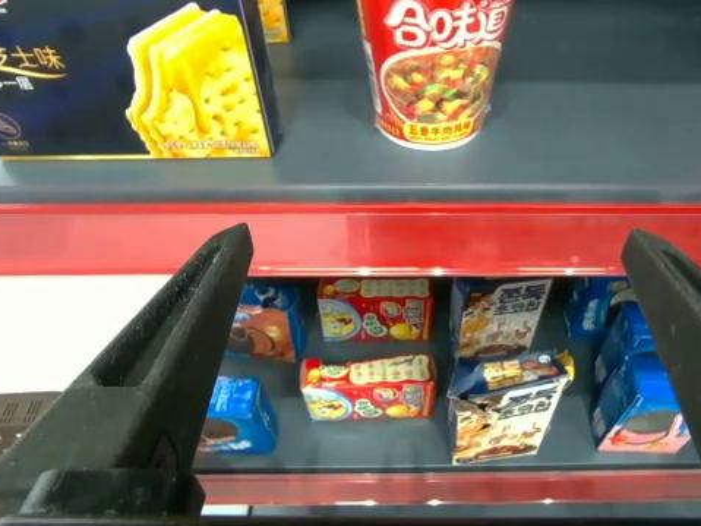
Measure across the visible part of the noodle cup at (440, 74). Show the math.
Actual size ≈ 6.8 cm
Opposite edges: (372, 74), (495, 74)
Size in the image = 495 − 372 = 123 px
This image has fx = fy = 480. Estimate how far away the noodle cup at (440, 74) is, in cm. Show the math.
Depth = focal length × actual size ÷ size in the image = 480 × 6.8 ÷ 123 = 26.5 cm
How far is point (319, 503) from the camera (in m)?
0.562
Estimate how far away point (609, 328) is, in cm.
64.4
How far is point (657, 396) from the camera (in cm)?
48.8
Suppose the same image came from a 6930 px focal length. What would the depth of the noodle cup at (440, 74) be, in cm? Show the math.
Depth = focal length × actual size ÷ size in the image = 6930 × 6.8 ÷ 123 = 383.1 cm
